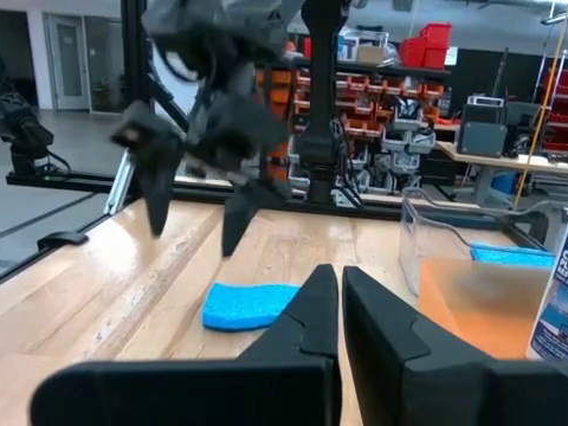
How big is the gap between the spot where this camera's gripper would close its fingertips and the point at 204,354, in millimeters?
280

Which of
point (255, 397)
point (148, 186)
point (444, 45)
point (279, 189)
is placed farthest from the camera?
point (444, 45)

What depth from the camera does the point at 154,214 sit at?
12.77 inches

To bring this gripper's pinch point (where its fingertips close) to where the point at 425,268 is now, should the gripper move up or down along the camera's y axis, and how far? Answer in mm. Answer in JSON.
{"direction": "down", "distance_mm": 42}

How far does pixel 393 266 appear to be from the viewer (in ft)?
1.851

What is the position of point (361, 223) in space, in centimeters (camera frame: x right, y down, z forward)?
(15.3, 2.0, 74.9)

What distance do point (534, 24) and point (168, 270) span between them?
169.78 inches

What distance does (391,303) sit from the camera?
79 millimetres

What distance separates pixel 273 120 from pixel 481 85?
386.7 centimetres

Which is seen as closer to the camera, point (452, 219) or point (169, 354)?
point (169, 354)

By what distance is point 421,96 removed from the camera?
6.533 feet

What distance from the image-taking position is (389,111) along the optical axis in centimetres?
206.5

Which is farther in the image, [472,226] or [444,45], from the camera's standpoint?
[444,45]

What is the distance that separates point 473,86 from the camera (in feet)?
11.617

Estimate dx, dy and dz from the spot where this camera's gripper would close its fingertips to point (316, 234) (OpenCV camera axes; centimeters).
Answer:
(4.2, 1.9, 56.2)

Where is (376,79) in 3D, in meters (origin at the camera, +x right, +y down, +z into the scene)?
(0.498, -0.712, 2.032)

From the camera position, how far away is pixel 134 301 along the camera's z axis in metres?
0.427

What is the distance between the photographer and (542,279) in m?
0.426

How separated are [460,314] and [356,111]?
5.985 feet

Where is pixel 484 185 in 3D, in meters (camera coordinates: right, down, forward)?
(1.404, -0.195, 2.616)

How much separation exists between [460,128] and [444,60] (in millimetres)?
468

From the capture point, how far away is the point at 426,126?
2043 mm

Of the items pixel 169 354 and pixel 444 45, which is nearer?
pixel 169 354

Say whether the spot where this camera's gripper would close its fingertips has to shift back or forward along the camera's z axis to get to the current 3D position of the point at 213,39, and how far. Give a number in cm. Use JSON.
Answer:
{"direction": "forward", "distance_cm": 23.8}

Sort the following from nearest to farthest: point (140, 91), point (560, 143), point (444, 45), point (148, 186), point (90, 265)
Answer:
point (148, 186)
point (90, 265)
point (140, 91)
point (444, 45)
point (560, 143)

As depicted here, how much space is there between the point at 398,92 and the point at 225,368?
2.174 metres

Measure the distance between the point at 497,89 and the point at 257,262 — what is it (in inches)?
150.28
